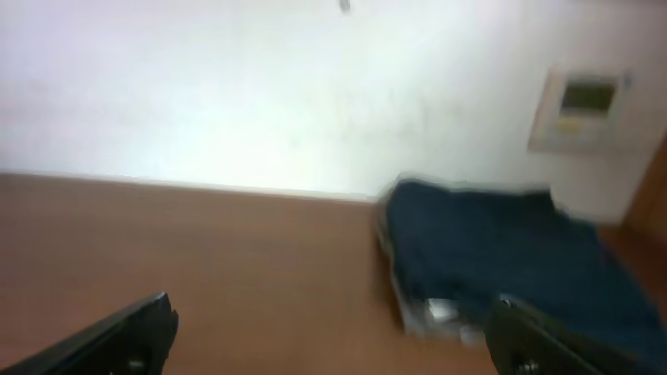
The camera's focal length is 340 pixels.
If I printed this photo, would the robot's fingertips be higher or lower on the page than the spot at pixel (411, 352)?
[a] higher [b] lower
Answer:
[a] higher
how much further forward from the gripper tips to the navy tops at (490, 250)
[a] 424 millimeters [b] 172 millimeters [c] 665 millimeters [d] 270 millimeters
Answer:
[d] 270 millimeters
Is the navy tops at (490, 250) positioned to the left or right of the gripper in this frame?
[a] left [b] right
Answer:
[b] right
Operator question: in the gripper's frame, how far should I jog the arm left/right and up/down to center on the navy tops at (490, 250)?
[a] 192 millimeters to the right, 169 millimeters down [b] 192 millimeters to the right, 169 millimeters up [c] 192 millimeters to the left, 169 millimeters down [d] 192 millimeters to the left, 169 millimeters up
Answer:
[a] 192 millimeters to the right, 169 millimeters down
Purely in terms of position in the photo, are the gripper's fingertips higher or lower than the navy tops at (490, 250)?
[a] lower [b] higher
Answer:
[a] lower
